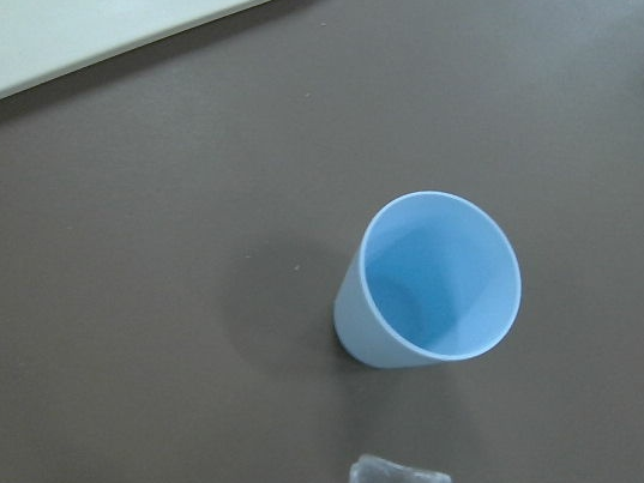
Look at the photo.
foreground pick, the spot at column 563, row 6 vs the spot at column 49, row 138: the spot at column 49, row 138
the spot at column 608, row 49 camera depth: 45.3 centimetres
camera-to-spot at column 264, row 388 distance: 28.5 centimetres
